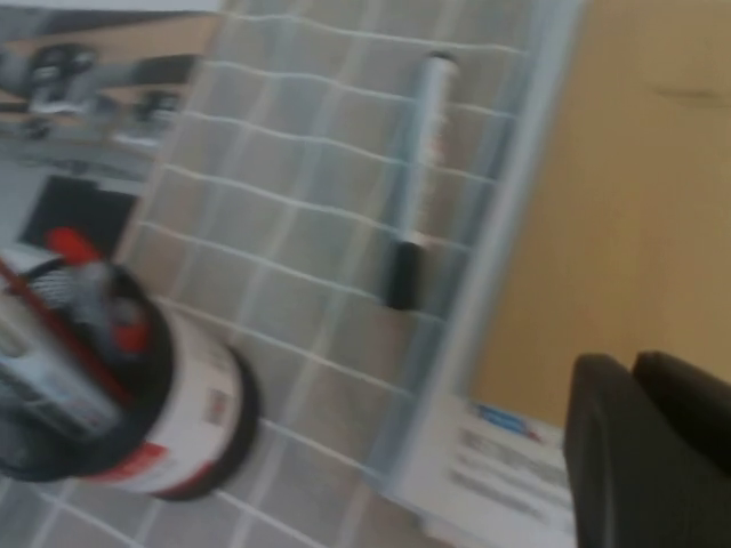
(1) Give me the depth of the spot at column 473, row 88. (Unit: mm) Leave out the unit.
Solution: 377
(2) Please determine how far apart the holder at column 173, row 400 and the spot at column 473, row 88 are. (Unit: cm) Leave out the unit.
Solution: 22.9
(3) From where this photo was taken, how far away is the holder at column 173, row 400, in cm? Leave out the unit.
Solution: 27.2
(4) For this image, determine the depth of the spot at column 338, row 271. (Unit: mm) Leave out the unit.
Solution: 358
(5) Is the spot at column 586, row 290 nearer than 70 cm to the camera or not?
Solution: yep
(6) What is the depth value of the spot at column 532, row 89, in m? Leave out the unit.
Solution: 0.353
